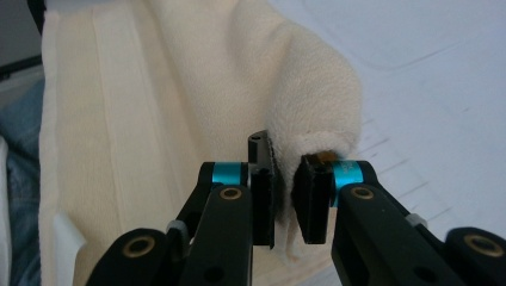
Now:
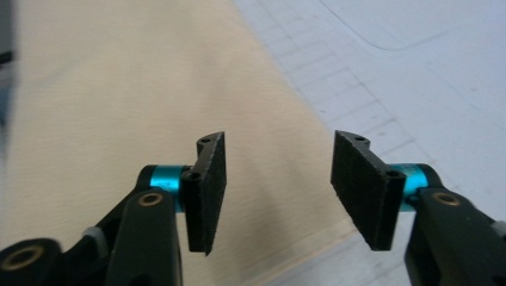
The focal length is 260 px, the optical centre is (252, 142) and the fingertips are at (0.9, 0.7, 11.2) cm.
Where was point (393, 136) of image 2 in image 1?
[385, 157]
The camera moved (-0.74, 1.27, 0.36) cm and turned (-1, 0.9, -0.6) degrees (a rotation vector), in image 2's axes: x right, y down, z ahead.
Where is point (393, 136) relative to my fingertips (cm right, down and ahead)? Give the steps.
Match in image 1: (385, 157)
Lens distortion: small
Without the rotation = (385, 157) rotated by (1, -0.9, 0.6) degrees = (380, 154)
Disparity in y = 154 − 136 = 18 px
Pixels from centre = 154 − 142 = 12 px
Depth = (focal length × move down − pixels from centre × move ahead) / disparity = (260 × 1.27 − 12 × 0.36) / 18 = (330.2 − 4.32) / 18 = 325.88 / 18 = 18.1 cm
Right of the camera = (x − centre x) × depth / focal length = (393 − 252) × 18.1 / 260 = 9.8 cm
Down from the camera = (y − centre y) × depth / focal length = (136 − 142) × 18.1 / 260 = -0.4 cm
From the fingertips = (right, down, depth) − fingertips = (9.8, -0.4, 18.1) − (0.9, 0.7, 11.2) = (8.9, -1.1, 6.9) cm
Would the fingertips close on that exact spot? no
